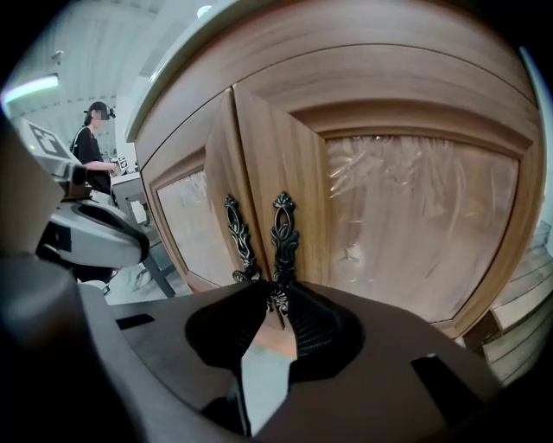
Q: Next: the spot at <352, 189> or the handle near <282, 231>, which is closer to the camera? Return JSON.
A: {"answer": "spot at <352, 189>"}
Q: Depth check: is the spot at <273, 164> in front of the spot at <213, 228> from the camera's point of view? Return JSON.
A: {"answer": true}
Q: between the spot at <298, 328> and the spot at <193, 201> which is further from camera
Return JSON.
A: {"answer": "spot at <193, 201>"}
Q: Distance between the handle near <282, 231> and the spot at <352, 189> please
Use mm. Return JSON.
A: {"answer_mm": 57}
